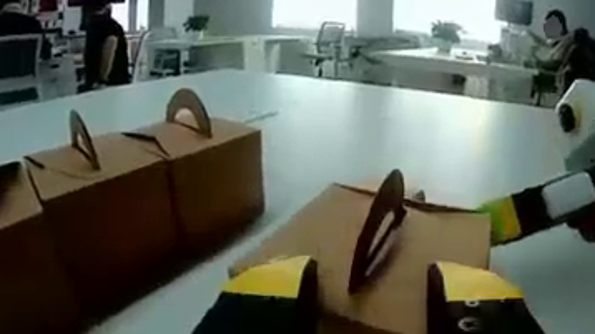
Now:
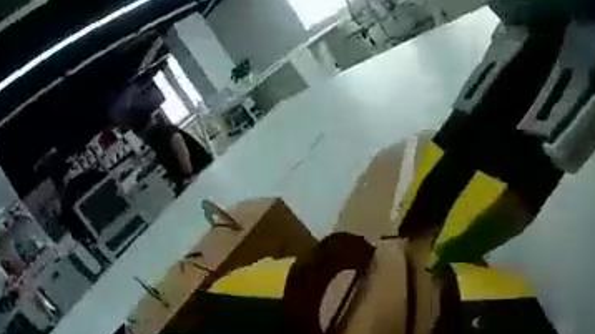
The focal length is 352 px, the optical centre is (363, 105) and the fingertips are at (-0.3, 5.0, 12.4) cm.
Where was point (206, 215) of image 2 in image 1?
[169, 107]
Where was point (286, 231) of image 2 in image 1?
[242, 164]
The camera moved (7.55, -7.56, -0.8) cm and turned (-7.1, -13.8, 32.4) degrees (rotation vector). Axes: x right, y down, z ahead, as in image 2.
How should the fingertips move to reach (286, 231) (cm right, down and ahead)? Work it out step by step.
Match in image 1: (242, 164)
Lens distortion: small
Without the rotation = (242, 164) rotated by (7.1, 13.8, -32.4) degrees = (364, 150)
Parallax in y = 150 - 231 = -81 px
Pixels from centre = 150 - 105 = 45 px
Depth = (focal length · move down - pixels from centre · move ahead) / parallax = (352 · (-7.56) - 45 · (-0.8)) / (-81) = (-2661.12 - (-36)) / (-81) = -2625.12 / (-81) = 32.4 cm
Right of the camera ≈ -7.6 cm
Down from the camera ≈ 12.4 cm
Offset = (right, down, depth) - fingertips = (-7.6, 12.4, 32.4) - (-0.3, 5.0, 12.4) = (-7.3, 7.4, 20.0) cm
Is that point where the fingertips would close? no
